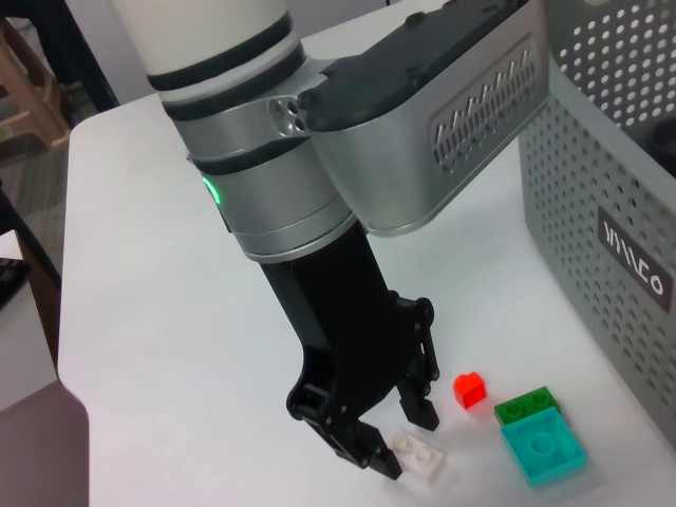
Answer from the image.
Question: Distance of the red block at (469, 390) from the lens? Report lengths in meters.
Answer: 0.362 meters.

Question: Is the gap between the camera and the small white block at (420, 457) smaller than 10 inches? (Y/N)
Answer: N.

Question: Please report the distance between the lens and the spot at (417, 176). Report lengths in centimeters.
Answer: 18.8 centimeters.

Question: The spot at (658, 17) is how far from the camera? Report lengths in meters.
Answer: 0.414 meters.

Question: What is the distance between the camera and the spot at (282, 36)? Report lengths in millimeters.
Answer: 213 millimeters.

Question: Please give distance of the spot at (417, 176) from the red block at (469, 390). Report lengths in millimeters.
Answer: 207 millimeters.

